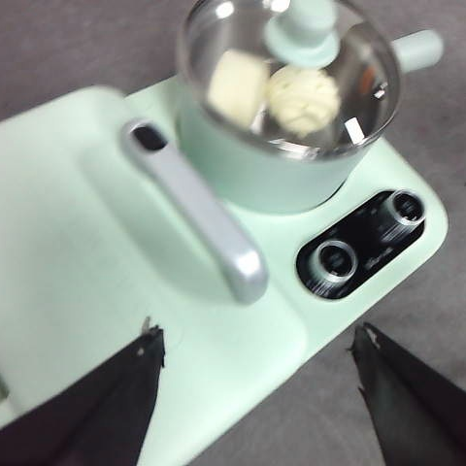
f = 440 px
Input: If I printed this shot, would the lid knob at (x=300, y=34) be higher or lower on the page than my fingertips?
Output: higher
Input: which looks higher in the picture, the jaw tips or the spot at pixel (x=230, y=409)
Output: the jaw tips
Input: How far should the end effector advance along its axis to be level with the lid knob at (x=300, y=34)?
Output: approximately 184 mm
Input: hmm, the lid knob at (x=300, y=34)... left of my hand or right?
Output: right
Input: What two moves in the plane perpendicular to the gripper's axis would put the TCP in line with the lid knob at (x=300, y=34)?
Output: right by 24 mm; up by 91 mm
